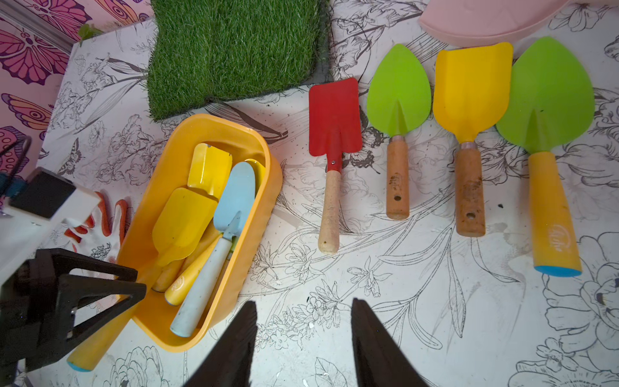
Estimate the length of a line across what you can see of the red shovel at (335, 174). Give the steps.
Real span ≈ 19.9 cm
Opposite edges: (335, 82), (335, 252)
Apparent span = 252 - 82 = 170 px
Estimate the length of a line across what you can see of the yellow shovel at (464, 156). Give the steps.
Real span ≈ 18.6 cm
Opposite edges: (458, 233), (475, 47)
Apparent span = √((475 - 458)² + (233 - 47)²) = 187 px
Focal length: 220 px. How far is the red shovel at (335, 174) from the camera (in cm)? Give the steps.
Depth = focal length · real span / apparent span = 220 · 19.9 / 170 = 25.8 cm
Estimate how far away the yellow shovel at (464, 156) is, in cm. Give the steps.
Depth = focal length · real span / apparent span = 220 · 18.6 / 187 = 21.9 cm
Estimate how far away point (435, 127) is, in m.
0.249
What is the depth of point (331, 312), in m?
0.246
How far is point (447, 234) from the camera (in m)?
0.225
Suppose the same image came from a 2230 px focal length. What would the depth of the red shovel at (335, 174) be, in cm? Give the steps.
Depth = focal length · real span / apparent span = 2230 · 19.9 / 170 = 261.0 cm
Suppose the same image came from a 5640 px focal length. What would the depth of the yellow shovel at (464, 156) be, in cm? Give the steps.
Depth = focal length · real span / apparent span = 5640 · 18.6 / 187 = 561.0 cm
